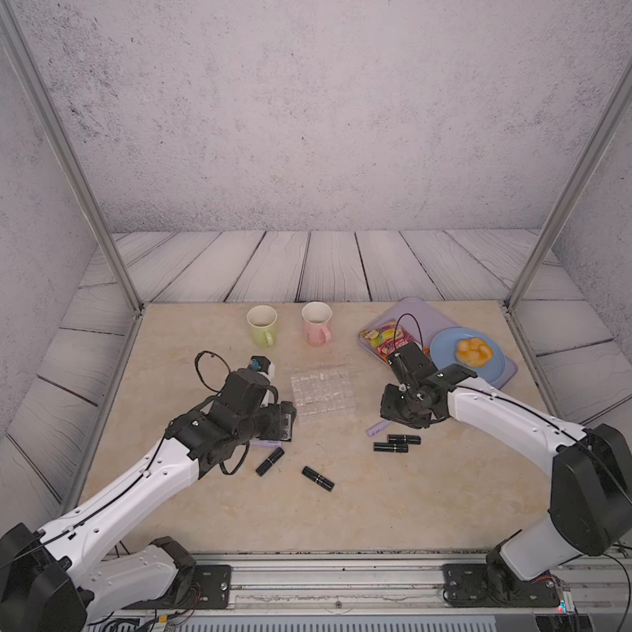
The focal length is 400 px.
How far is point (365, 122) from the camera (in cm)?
87.7
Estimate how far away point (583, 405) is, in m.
0.959
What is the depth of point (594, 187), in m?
0.923
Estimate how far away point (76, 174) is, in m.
0.927
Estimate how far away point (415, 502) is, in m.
0.852
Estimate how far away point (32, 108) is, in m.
0.813
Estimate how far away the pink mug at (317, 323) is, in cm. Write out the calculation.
Opposite edges: (317, 300), (317, 346)
Actual size ~ 12.4 cm
Size in the image = 346 - 300 = 46 px
Distance from the camera = focal length * actual size / size in the image = 400 * 12.4 / 46 = 107.8 cm
